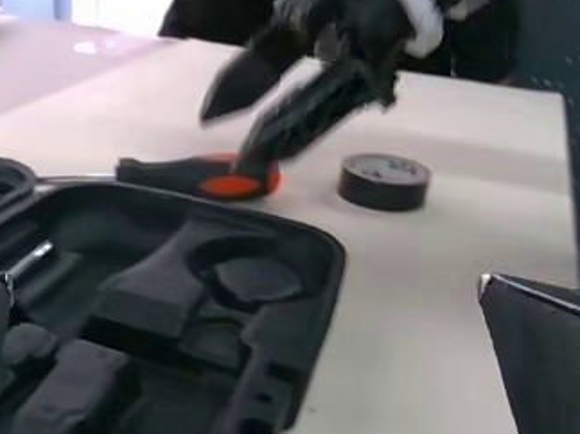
**Would the tape measure be on the right or left hand side of a person facing the camera head-on?**
left

**Does hugging the left side of the frame give more or less clearance from the tape measure than hugging the right side?**
more

